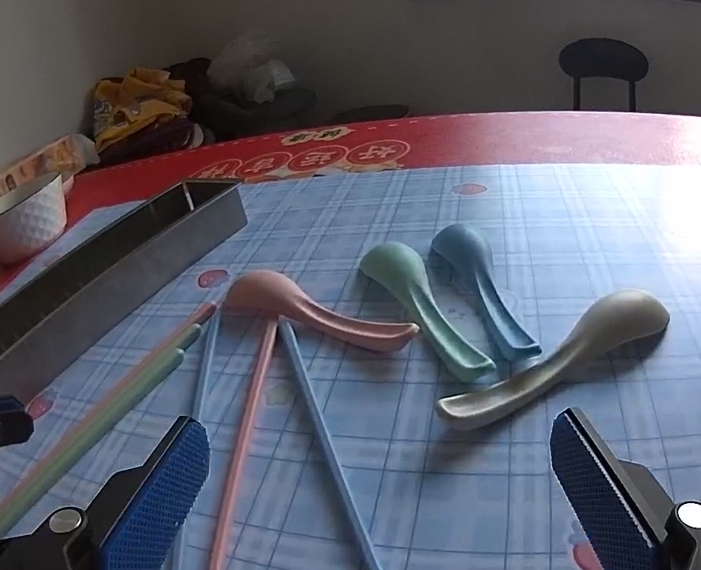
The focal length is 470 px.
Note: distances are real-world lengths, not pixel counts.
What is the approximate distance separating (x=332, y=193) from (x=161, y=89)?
84.4 cm

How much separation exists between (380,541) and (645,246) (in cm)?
25.3

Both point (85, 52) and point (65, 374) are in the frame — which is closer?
point (65, 374)

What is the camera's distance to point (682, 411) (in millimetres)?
165

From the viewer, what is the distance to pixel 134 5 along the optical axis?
1.114 m

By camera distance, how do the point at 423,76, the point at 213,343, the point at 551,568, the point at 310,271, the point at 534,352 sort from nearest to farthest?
the point at 551,568 < the point at 534,352 < the point at 213,343 < the point at 310,271 < the point at 423,76

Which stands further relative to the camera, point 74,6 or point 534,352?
point 74,6

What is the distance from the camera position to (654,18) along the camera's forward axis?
3.090 feet

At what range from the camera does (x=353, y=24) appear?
1.187 m

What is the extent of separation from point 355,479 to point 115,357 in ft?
0.631

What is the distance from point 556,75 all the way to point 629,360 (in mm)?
1189

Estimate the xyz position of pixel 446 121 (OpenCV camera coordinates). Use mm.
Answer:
(123, -214, 579)

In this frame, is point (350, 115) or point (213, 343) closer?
point (213, 343)

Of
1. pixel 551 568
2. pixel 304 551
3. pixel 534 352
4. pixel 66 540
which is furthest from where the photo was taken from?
pixel 534 352

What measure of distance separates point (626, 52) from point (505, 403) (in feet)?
3.897

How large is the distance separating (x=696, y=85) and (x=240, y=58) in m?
1.286

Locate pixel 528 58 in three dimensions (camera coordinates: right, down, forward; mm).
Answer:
(478, -626, 1115)

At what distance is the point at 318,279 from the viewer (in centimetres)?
31.4

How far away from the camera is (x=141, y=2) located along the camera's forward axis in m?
1.138

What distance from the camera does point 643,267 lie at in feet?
0.835

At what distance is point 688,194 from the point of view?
0.321 meters

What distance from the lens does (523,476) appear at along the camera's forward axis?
0.164m

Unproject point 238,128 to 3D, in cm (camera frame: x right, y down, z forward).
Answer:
(-28.1, -38.8, 109.9)
